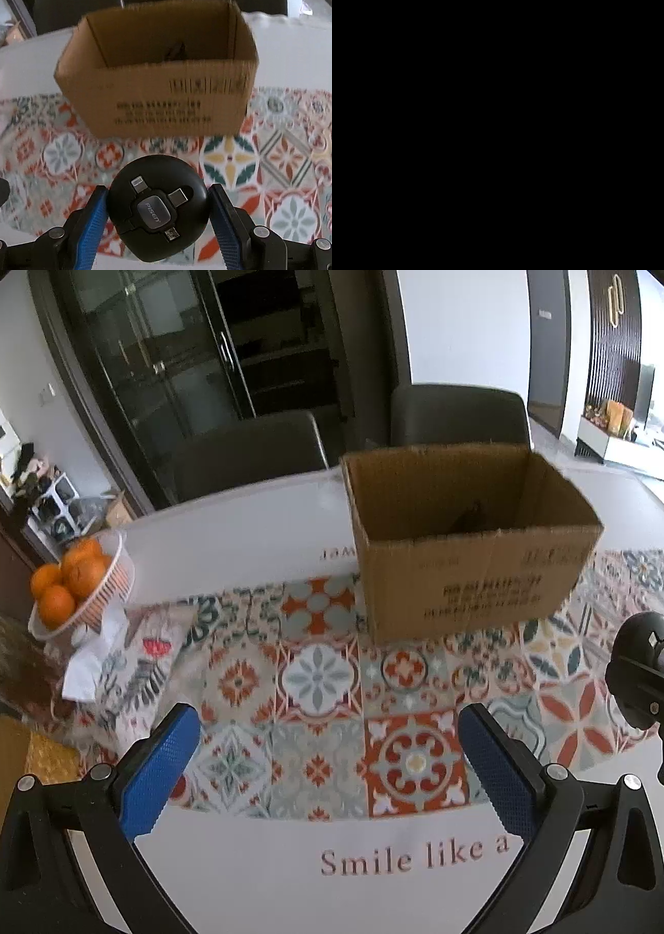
(1) Okay, how far behind the box floor near [178, 49] does the table near [316, 47] sit?
1. 10.0cm 2. 6.8cm
Solution: 1.
(2) Let me know the depth of the point at [229, 73].
1. 31.7cm 2. 21.4cm 3. 46.9cm 4. 69.4cm
Solution: 2.
(3) Quick check: how far is the table near [316, 47] from the box floor near [178, 49]?
1. 26.3cm 2. 38.1cm
Solution: 2.
(4) I need the actual distance from the point at [216, 174] to the point at [229, 73], not the on-screen one.
1. 56.5cm 2. 29.1cm 3. 7.7cm 4. 15.0cm
Solution: 4.
